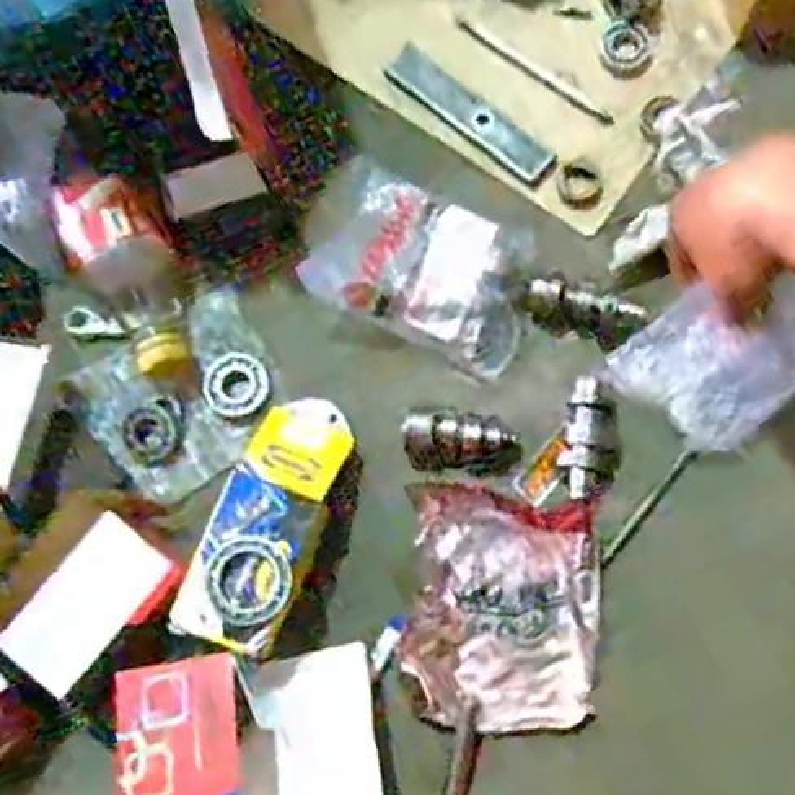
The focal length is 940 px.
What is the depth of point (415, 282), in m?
0.550
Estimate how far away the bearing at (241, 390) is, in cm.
57.7
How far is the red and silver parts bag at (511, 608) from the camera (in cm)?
53.9
